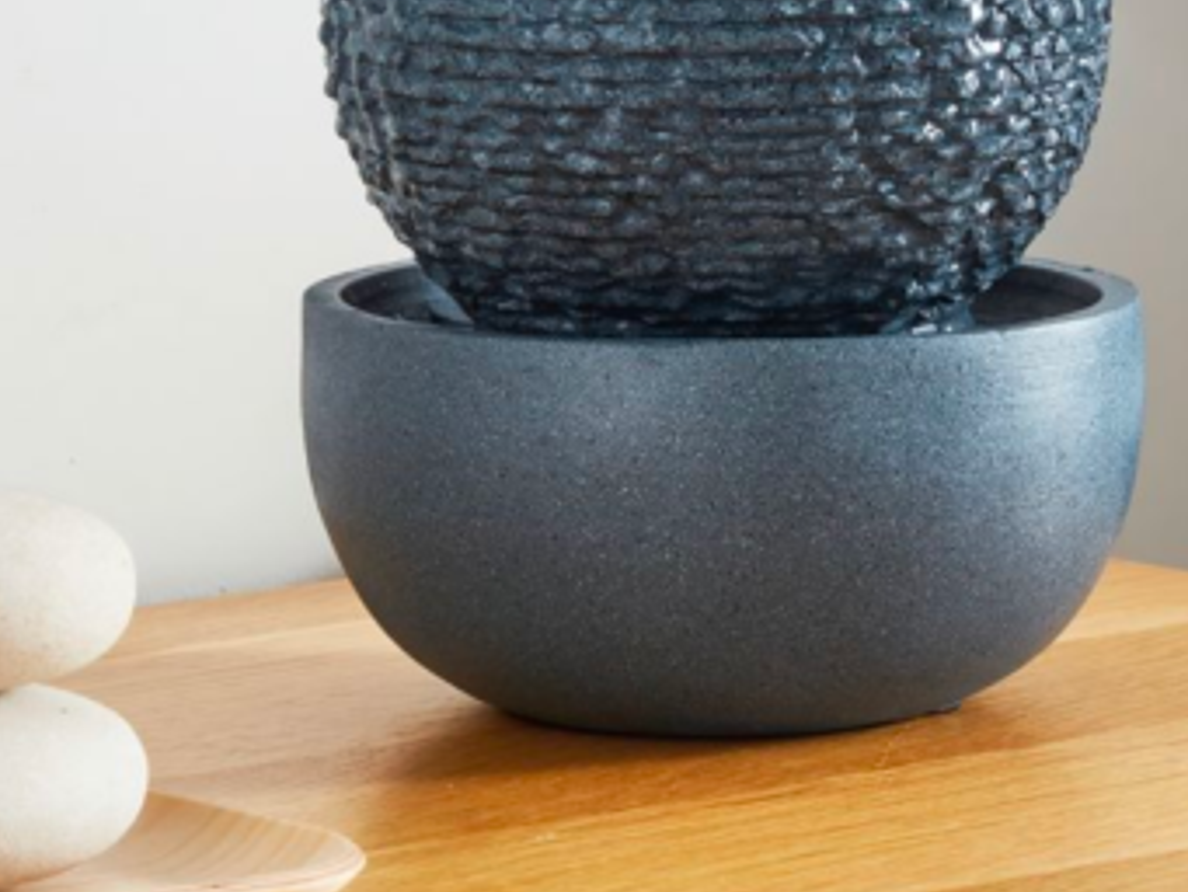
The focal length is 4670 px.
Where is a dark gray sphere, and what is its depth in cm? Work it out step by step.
Location: (719, 12)
Edges: (329, 12), (1109, 5)
Span in pixels = √((1109 - 329)² + (12 - 5)²) = 780 px
Physical span ≈ 19.9 cm
Distance from the camera = focal length × physical span / span in pixels = 4670 × 19.9 / 780 = 119.1 cm
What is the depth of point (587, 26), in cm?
117.4
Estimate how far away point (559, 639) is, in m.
1.211
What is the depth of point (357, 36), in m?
1.221
